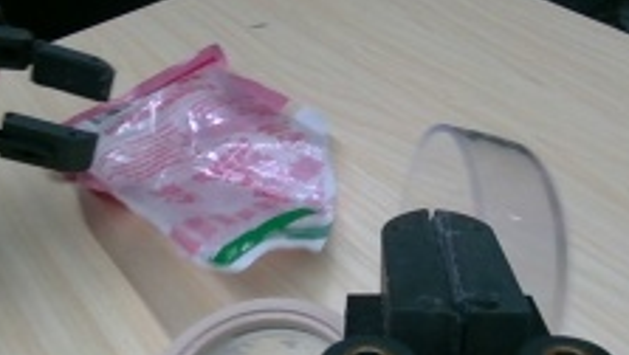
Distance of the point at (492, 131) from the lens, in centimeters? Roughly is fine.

42 centimeters

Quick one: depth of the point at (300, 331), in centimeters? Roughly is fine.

22 centimeters

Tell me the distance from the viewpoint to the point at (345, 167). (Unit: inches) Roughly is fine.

16 inches

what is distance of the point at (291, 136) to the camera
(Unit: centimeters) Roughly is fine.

40 centimeters

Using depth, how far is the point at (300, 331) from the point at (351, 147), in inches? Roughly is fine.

9 inches

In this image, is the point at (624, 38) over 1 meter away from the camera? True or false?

false

